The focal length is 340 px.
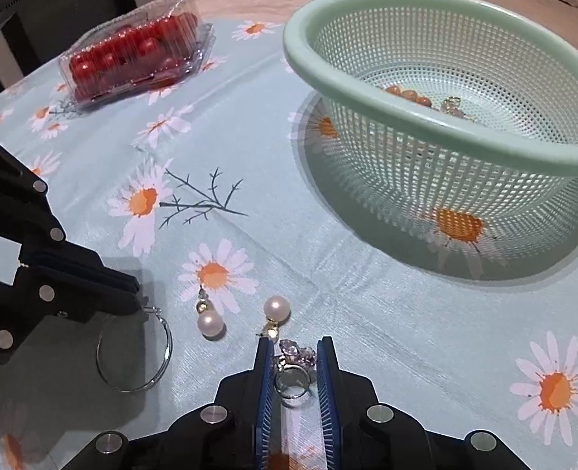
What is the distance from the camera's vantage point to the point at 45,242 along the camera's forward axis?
0.122 metres

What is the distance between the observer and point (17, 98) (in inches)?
16.22

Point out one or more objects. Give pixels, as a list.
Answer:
- clear stone [293, 375]
- hoop [134, 352]

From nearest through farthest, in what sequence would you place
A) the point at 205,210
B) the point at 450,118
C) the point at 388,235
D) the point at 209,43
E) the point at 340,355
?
the point at 450,118, the point at 340,355, the point at 388,235, the point at 205,210, the point at 209,43

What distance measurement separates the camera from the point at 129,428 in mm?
121

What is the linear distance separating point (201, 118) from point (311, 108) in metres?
0.082

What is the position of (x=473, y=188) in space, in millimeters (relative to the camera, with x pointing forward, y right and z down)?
(136, 82, -22)

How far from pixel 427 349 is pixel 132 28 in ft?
1.189

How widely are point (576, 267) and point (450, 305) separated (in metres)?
0.085

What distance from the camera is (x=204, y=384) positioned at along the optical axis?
13.2 cm

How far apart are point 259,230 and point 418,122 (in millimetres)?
100

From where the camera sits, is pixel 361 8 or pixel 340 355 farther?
pixel 361 8

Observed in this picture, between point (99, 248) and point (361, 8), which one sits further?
point (361, 8)

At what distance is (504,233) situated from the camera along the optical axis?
0.526 ft

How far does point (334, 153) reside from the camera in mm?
207

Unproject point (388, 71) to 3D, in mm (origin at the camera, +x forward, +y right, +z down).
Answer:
(247, 79, -133)

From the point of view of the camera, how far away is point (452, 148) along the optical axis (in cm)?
10.6

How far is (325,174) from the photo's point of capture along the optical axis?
0.197 m
